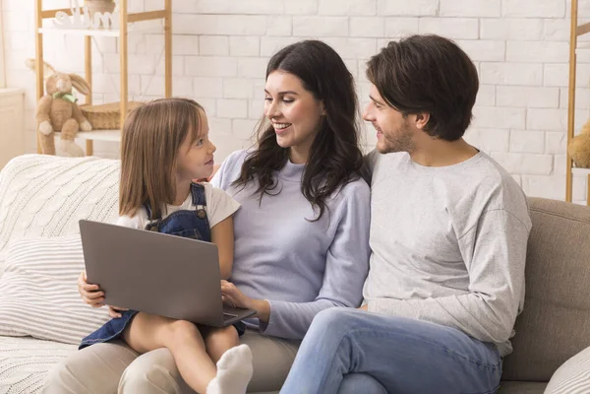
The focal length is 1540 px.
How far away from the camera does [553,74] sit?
20.3ft

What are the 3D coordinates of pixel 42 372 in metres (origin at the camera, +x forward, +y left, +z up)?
(3.39, 0.55, -0.39)

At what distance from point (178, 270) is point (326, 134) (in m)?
0.79

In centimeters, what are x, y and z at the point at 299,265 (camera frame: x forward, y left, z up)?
(357, -1, -16)

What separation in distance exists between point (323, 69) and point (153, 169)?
0.48 meters

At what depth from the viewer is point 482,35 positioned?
6218 mm

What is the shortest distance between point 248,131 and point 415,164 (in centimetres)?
335

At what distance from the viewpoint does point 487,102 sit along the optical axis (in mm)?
6309

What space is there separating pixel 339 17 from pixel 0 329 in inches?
118

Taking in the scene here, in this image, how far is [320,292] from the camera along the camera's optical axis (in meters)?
3.58

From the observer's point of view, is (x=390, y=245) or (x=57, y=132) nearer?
(x=390, y=245)

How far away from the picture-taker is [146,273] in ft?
10.1

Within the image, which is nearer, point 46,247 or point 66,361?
point 66,361

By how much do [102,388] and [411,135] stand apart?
0.87 meters

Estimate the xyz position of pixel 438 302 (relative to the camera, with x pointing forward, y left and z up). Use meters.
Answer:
(3.14, -0.29, -0.22)

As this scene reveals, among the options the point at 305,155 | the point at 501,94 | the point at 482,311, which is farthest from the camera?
the point at 501,94

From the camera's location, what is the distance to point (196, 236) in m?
3.48

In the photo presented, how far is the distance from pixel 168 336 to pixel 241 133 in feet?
11.9

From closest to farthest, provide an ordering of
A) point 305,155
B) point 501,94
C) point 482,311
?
point 482,311 < point 305,155 < point 501,94

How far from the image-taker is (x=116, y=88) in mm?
7027

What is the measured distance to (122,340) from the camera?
338 centimetres

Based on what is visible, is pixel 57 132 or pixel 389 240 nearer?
pixel 389 240

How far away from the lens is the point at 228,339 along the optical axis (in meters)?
3.18
